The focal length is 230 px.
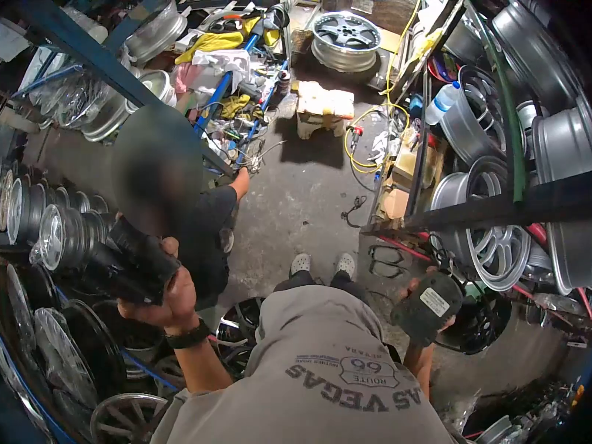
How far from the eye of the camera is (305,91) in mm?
1105

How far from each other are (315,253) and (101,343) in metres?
1.220

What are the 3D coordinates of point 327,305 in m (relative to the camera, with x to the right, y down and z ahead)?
(0.076, 0.195, 0.505)

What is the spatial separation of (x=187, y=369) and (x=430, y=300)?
15.90 inches

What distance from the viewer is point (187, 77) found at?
72.7cm

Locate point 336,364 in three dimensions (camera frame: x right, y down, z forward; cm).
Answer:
(5.9, 19.3, 26.3)

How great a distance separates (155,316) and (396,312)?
1.171 ft

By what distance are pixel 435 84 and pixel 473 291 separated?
3.397ft

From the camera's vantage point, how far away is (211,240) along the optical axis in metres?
0.921

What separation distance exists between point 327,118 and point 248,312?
45.07 inches

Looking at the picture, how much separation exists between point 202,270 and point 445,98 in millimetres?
1222

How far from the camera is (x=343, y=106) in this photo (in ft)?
3.615

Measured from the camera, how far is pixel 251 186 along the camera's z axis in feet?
4.417

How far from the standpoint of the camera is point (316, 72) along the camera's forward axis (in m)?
1.306

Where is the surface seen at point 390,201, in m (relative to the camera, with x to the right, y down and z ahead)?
(0.416, -0.091, 0.936)

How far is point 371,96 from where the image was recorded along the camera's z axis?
129.8cm

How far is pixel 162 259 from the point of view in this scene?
0.684 ft

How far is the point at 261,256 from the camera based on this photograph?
4.262ft
